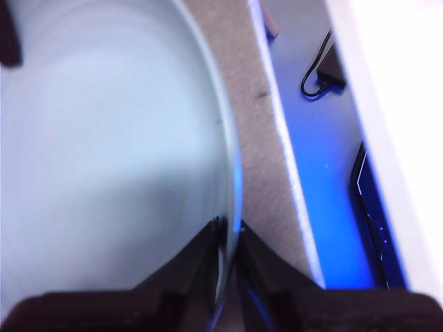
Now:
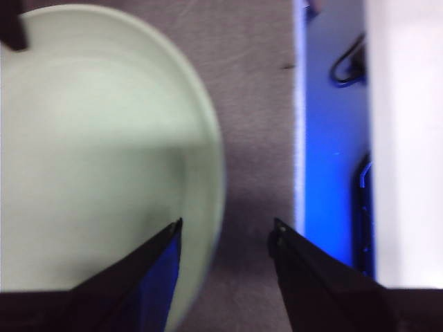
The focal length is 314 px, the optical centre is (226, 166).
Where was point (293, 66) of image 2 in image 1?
[267, 94]
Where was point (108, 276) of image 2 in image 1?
on the gripper
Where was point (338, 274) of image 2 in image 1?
on the gripper
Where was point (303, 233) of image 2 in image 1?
[321, 276]
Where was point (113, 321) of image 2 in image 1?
on the gripper
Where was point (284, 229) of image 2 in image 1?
on the gripper
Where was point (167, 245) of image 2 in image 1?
on the gripper
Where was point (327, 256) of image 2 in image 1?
on the gripper
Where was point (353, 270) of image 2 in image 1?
on the gripper
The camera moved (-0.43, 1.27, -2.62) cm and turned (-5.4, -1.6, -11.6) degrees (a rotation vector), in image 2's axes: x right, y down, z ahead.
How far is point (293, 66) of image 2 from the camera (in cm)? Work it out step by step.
Match in image 1: (267, 94)
Lens distortion: small
Without the rotation = (267, 94) rotated by (5.4, 1.6, 11.6) degrees = (294, 73)
Disparity in y = 73 - 66 = 7 px, too small to triangulate
Estimated depth ≈ 24.0 cm
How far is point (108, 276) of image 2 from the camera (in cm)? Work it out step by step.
Match in image 1: it moves with the camera, so can't triangulate
Estimated depth ≈ 8.6 cm
